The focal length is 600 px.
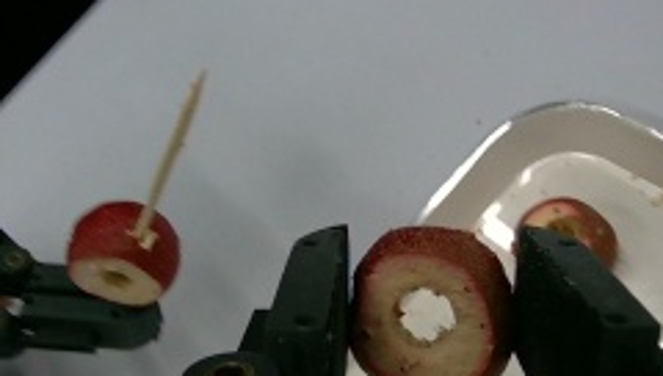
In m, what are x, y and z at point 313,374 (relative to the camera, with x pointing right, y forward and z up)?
(-0.002, 0.070, -0.022)

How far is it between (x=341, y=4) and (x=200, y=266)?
0.142 meters

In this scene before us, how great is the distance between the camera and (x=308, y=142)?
26.6 centimetres

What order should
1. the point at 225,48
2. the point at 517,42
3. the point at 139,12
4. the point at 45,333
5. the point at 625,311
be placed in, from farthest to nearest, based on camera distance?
the point at 139,12 → the point at 225,48 → the point at 517,42 → the point at 45,333 → the point at 625,311

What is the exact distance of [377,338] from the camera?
82 mm

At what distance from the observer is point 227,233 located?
0.265 meters

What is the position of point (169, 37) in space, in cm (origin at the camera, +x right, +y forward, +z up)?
(-9.4, 36.8, 8.8)

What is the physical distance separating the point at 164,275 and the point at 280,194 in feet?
0.290

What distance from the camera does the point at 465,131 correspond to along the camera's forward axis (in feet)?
0.737

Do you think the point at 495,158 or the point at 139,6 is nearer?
the point at 495,158

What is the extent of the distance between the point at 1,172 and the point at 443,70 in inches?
11.71

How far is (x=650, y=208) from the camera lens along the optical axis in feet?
0.566

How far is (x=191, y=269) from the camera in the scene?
0.872 ft

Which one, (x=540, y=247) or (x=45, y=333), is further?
(x=45, y=333)

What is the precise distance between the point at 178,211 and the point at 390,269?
0.223 metres

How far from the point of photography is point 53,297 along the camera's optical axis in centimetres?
19.7

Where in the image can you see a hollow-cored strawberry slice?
(429, 313)

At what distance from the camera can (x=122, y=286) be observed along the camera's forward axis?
181 mm
